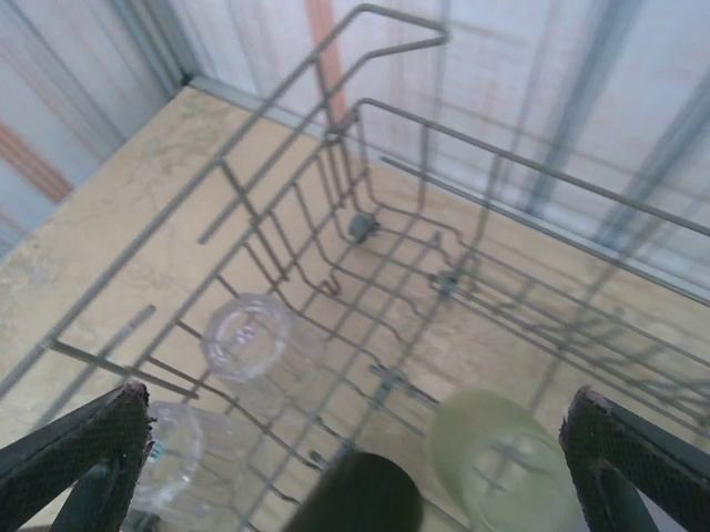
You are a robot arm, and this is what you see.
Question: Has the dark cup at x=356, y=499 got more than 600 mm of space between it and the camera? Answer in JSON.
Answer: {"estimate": false}

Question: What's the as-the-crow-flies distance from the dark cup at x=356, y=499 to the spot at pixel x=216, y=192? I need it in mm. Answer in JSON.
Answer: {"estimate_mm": 394}

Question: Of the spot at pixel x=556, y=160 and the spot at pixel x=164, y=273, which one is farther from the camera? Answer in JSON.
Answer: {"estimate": "spot at pixel x=164, y=273"}

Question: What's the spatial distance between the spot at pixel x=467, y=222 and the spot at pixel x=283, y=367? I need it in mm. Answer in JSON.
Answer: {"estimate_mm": 265}

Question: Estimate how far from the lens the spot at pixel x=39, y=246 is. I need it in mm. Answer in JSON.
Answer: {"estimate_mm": 534}

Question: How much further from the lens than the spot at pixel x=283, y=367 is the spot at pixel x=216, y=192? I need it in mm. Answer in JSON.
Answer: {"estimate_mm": 221}

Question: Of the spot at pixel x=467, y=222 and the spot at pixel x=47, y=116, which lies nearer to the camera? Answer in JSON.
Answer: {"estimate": "spot at pixel x=467, y=222"}

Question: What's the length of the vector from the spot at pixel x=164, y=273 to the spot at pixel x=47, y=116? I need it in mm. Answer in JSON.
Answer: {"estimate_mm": 282}

